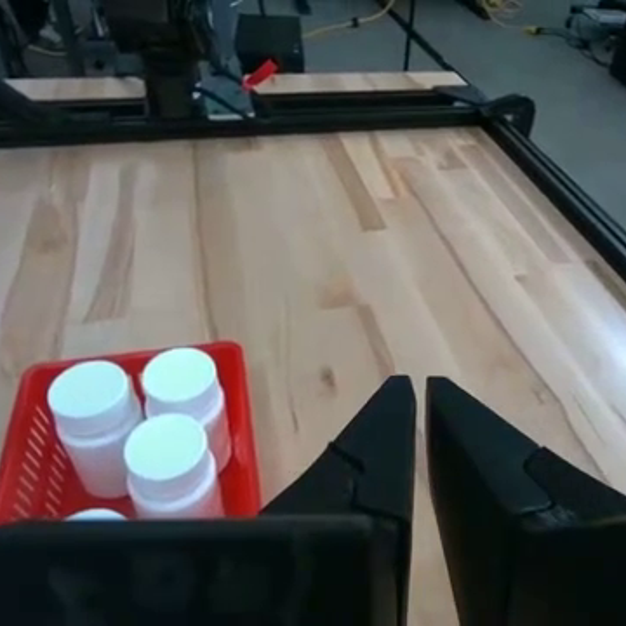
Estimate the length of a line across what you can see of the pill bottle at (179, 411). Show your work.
Physical size ≈ 3.6 cm
Opposite edges: (147, 416), (223, 405)
Size in pixels = √((223 − 147)² + (416 − 405)²) = 77 px
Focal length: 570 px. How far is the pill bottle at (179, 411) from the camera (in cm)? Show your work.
Depth = focal length × physical size / size in pixels = 570 × 3.6 / 77 = 26.6 cm
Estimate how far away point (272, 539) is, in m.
0.035
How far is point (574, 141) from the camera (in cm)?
275.5
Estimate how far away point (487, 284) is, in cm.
47.7
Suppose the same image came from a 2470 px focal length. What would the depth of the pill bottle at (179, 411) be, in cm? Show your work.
Depth = focal length × physical size / size in pixels = 2470 × 3.6 / 77 = 115.5 cm
